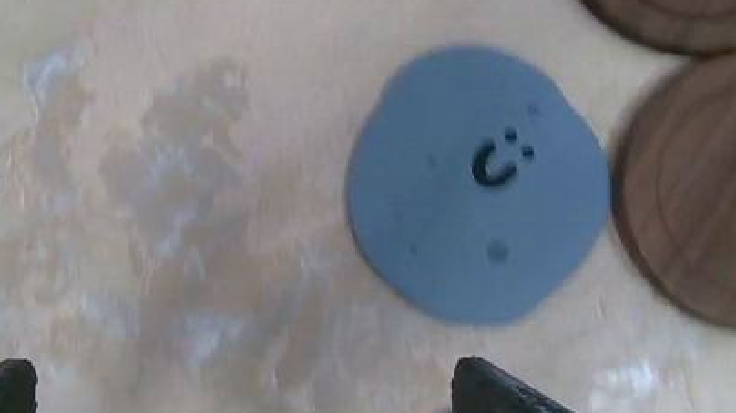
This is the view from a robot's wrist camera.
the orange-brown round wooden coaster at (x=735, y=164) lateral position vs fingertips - 154 mm to the right
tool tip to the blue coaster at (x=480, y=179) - 118 mm
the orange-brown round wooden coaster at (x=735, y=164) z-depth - 224 mm
